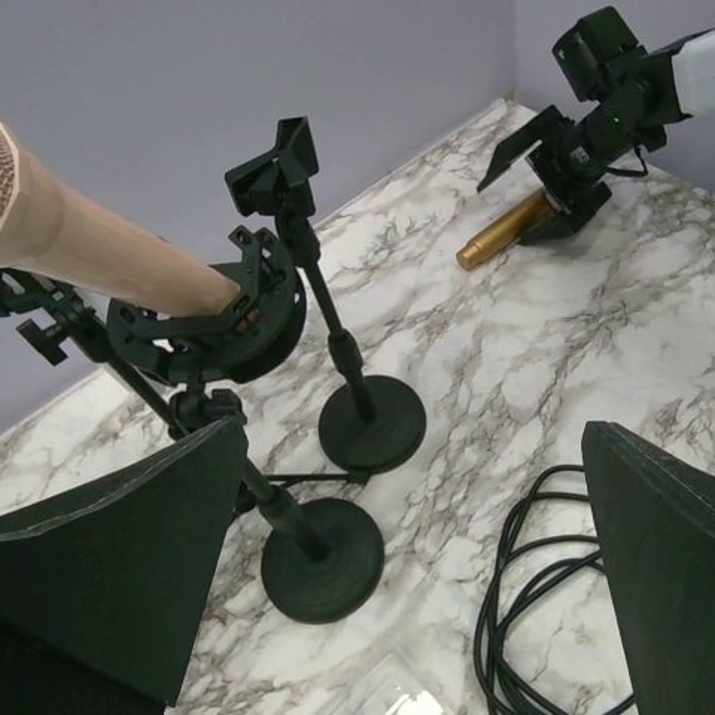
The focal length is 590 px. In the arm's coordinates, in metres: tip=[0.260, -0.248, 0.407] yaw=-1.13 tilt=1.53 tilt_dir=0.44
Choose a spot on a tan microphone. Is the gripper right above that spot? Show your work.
Tan microphone: at (26, 222)
Where the gripper would land: (473, 688)
Offset right in the image ≈ -0.125 m
Offset up in the image ≈ 0.072 m
Image right, in the arm's axes = (cos(yaw), sin(yaw)) = (cos(-1.13), sin(-1.13)) = (0.427, -0.904)
Image up, in the arm's axes = (-sin(yaw), cos(yaw)) = (0.904, 0.427)
Move = offset right × image right + offset up × image up = -0.125 × (0.427, -0.904) + 0.072 × (0.904, 0.427) = (0.012, 0.144) m
Target = tip + move = (0.260, -0.248) + (0.012, 0.144) = (0.272, -0.104) m
Length of the move = √(0.012² + 0.144²) = 0.144 m
Lined up (within 0.02 m)? 0.144 ≥ 0.02, so no
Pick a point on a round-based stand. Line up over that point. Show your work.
Round-based stand: at (316, 592)
Where the gripper would land: (473, 688)
Offset right in the image ≈ -0.130 m
Offset up in the image ≈ 0.072 m
Image right, in the arm's axes = (cos(yaw), sin(yaw)) = (cos(-1.13), sin(-1.13)) = (0.427, -0.904)
Image up, in the arm's axes = (-sin(yaw), cos(yaw)) = (0.904, 0.427)
Move = offset right × image right + offset up × image up = -0.130 × (0.427, -0.904) + 0.072 × (0.904, 0.427) = (0.010, 0.148) m
Target = tip + move = (0.260, -0.248) + (0.010, 0.148) = (0.270, -0.100) m
Length of the move = √(0.010² + 0.148²) = 0.148 m
Lined up to begin with (within 0.02 m)? 0.148 ≥ 0.02, so no
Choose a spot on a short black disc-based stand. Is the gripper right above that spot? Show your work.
Short black disc-based stand: at (373, 423)
Where the gripper would land: (473, 688)
Offset right in the image ≈ -0.091 m
Offset up in the image ≈ 0.232 m
Image right, in the arm's axes = (cos(yaw), sin(yaw)) = (cos(-1.13), sin(-1.13)) = (0.427, -0.904)
Image up, in the arm's axes = (-sin(yaw), cos(yaw)) = (0.904, 0.427)
Move = offset right × image right + offset up × image up = -0.091 × (0.427, -0.904) + 0.232 × (0.904, 0.427) = (0.171, 0.181) m
Target = tip + move = (0.260, -0.248) + (0.171, 0.181) = (0.431, -0.067) m
Length of the move = √(0.171² + 0.181²) = 0.249 m
Lined up (within 0.02 m)? 0.249 ≥ 0.02, so no
